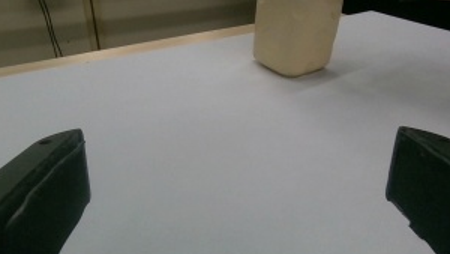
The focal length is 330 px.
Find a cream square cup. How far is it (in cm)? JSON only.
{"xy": [299, 8], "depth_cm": 35.1}
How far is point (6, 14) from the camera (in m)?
1.255
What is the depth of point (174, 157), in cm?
27.1
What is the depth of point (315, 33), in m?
0.373
